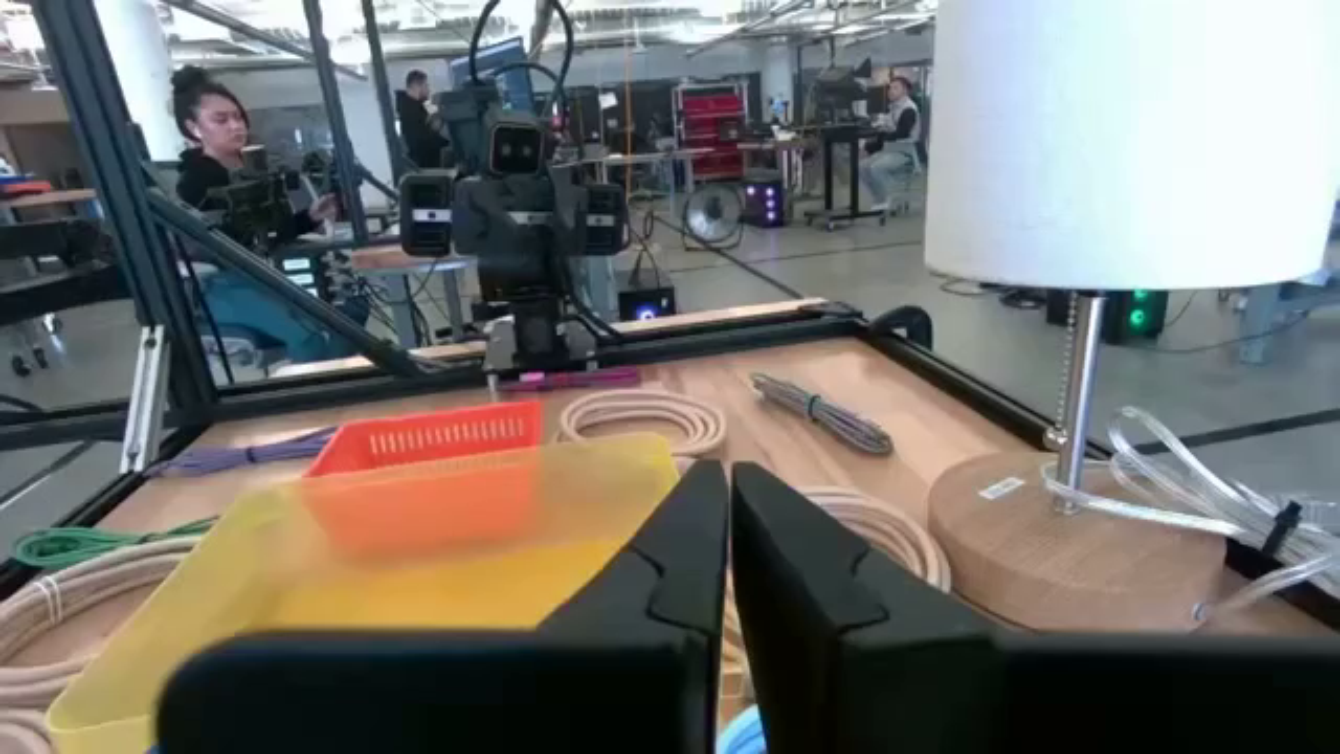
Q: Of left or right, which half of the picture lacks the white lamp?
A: left
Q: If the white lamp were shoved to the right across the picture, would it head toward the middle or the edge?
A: the edge
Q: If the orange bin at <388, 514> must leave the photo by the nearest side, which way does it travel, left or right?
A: left
